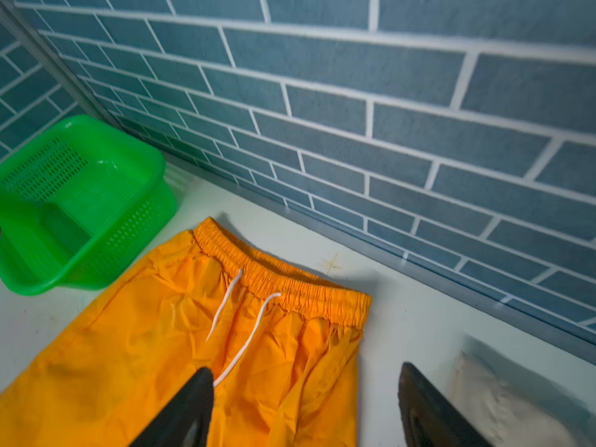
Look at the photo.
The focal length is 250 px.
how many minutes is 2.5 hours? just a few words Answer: 150 minutes
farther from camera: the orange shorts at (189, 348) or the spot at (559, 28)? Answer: The orange shorts at (189, 348).
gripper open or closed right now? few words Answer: Open, fingers apart
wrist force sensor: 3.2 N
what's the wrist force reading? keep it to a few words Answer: 3.2 N
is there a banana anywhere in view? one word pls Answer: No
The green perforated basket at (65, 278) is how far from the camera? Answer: 0.341m.
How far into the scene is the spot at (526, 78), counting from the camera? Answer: 0.140m.
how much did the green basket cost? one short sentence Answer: Can't tell the price from a photo.
